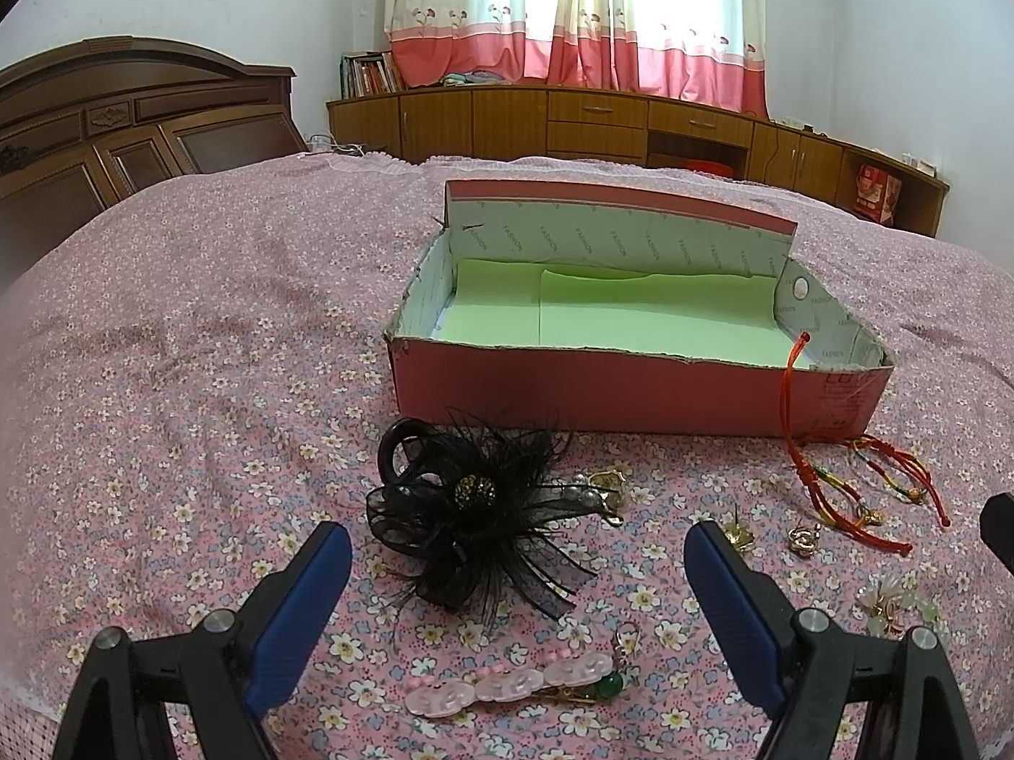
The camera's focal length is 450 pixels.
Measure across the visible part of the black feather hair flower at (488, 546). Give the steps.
True size ≈ 7.0 cm
Edge pixels: (482, 620), (500, 429)
Size in the image = sqrt((500 - 482)^2 + (620 - 429)^2) = 192 px
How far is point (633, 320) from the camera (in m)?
0.295
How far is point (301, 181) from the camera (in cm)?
68.9
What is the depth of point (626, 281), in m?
0.309
